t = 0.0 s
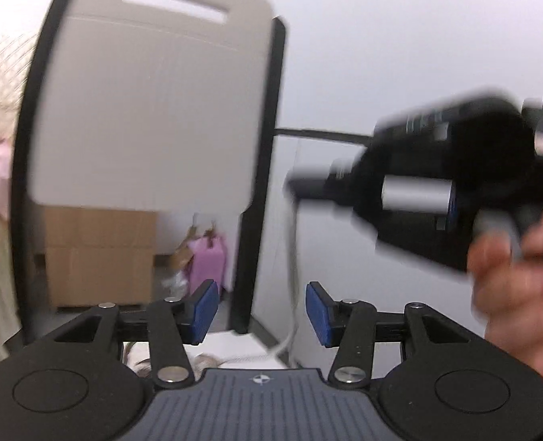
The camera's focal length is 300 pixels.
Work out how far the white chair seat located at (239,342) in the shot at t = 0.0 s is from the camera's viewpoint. Around 418 mm.
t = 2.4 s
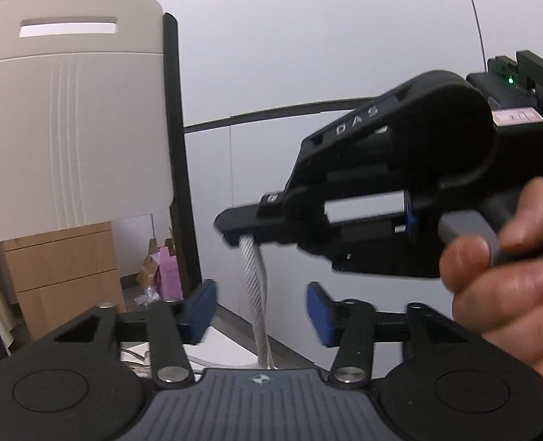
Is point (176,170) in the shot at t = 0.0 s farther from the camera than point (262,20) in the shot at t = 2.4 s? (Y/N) N.
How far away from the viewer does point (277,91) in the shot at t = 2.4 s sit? Around 716 mm.
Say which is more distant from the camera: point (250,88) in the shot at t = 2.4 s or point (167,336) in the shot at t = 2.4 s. Point (250,88) in the shot at t = 2.4 s.
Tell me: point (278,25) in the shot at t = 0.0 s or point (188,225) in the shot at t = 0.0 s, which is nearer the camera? Point (278,25) in the shot at t = 0.0 s.
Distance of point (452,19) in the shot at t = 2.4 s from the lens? Around 371 mm.
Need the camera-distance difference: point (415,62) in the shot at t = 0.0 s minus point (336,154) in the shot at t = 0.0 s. Around -208 mm.
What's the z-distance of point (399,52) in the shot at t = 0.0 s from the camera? Around 603 mm.
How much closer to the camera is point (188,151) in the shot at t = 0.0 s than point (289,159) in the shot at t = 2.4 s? 363 mm.
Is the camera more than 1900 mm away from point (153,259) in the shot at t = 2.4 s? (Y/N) N.
